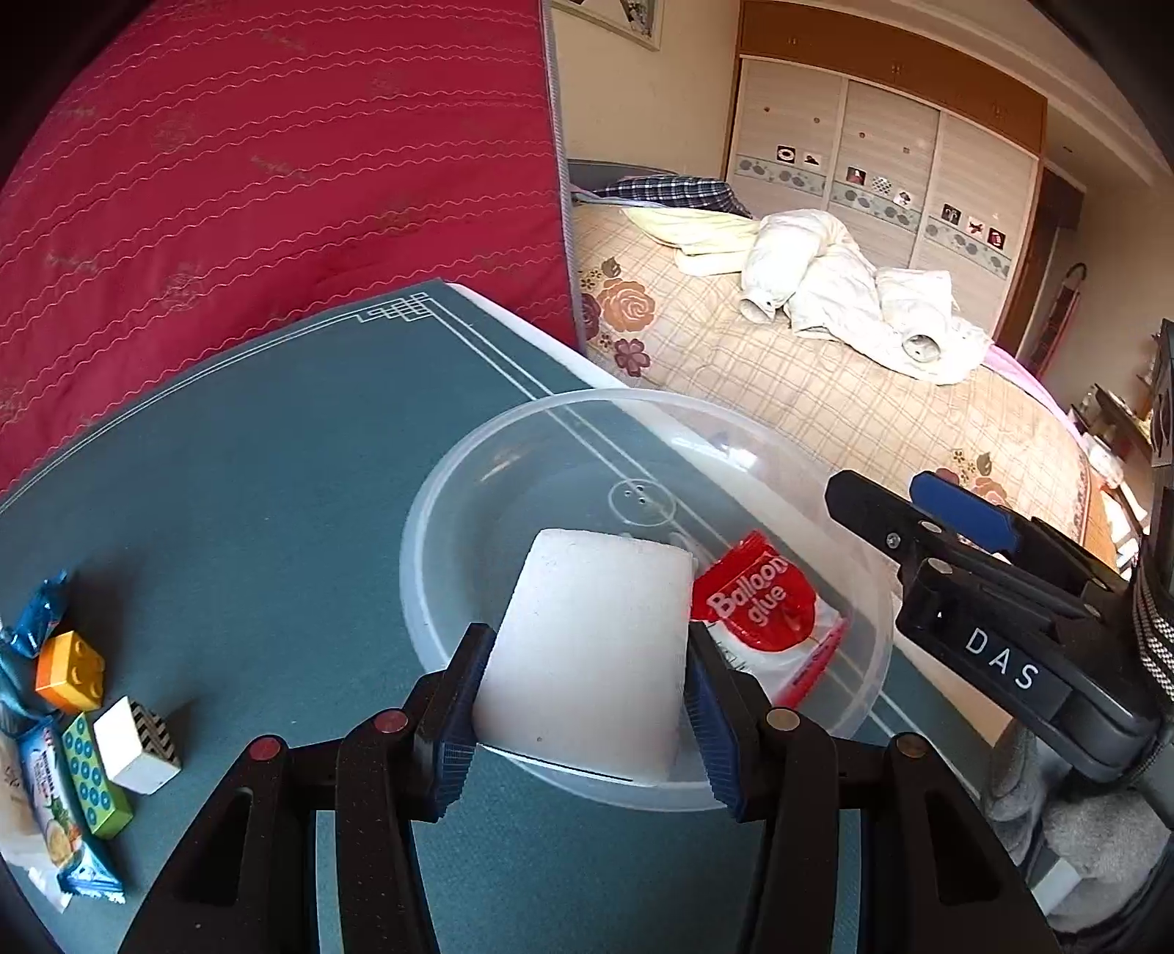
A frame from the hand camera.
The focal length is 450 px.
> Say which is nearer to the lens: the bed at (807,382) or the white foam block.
white foam block
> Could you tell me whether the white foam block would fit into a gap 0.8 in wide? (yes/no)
No
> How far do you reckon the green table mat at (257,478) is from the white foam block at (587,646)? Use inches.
10.1
